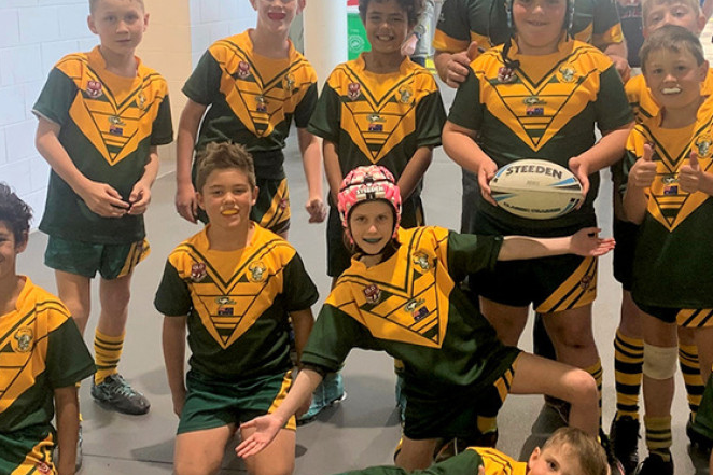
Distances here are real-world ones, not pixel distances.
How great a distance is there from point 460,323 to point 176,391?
3.41 feet

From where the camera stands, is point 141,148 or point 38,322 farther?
point 141,148

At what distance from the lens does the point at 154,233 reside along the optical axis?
5.56 meters

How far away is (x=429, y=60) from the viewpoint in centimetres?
1401

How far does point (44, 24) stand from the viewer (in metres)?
5.55

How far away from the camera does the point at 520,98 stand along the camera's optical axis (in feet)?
8.52

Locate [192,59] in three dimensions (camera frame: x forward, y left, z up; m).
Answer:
(7.15, 1.31, 1.42)

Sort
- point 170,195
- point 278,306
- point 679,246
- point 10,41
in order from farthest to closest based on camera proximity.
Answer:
point 170,195 → point 10,41 → point 278,306 → point 679,246

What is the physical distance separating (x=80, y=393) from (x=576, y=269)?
2011 millimetres

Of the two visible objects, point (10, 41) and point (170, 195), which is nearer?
point (10, 41)

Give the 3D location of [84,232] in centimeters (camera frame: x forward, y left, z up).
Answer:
(319, 96, 2)

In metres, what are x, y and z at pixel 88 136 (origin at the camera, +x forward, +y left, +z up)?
(3.15, 0.93, 0.36)

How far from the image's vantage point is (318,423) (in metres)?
3.23

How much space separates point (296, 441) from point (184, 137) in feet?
3.87

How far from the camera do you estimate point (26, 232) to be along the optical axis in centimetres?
259

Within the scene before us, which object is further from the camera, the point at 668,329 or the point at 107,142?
the point at 107,142

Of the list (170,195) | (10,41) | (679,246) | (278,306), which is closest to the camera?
(679,246)

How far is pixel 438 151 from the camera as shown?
332 inches

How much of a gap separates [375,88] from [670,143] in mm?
1008

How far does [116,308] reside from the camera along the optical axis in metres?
3.32

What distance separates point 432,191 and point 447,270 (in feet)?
13.6

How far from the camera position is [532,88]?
2587 mm

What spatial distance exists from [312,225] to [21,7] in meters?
2.18
